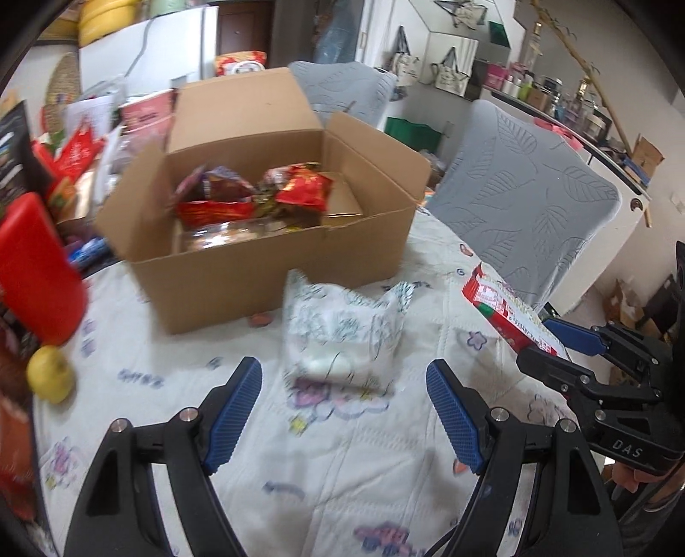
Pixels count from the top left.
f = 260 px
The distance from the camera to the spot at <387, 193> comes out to 0.24 metres.
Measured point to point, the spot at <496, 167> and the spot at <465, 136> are 0.11 metres apart.
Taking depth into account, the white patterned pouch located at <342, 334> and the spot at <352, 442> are 0.08 metres apart.
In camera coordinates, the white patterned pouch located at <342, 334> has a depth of 0.17 metres.
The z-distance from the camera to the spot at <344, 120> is 0.29 metres.
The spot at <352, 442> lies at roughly 0.16 metres from the camera.
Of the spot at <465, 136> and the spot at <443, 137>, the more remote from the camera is the spot at <443, 137>.
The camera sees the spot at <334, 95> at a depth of 0.57 metres.
